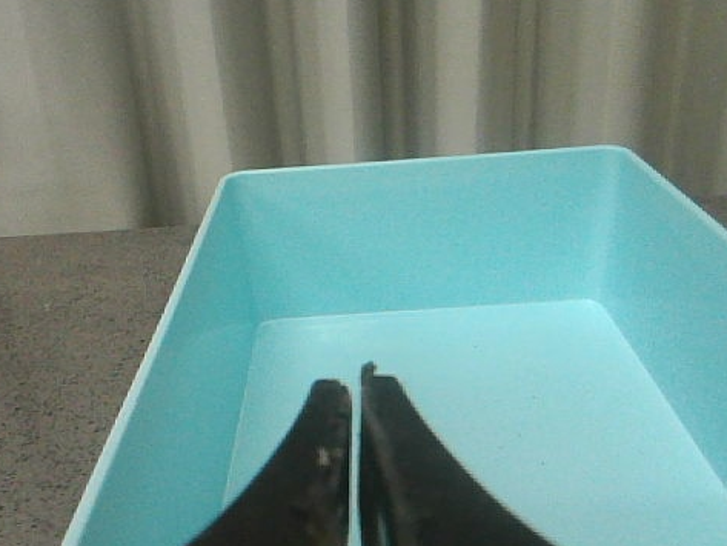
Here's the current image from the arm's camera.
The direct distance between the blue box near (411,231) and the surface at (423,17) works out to 231 millimeters.
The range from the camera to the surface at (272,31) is 612 millimeters.
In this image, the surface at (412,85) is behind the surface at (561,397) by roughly 238 millimeters.
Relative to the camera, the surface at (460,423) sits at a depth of 379 millimeters.
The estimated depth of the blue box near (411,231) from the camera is 454 millimeters.
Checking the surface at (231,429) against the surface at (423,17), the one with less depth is the surface at (231,429).
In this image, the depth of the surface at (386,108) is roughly 630 millimeters.
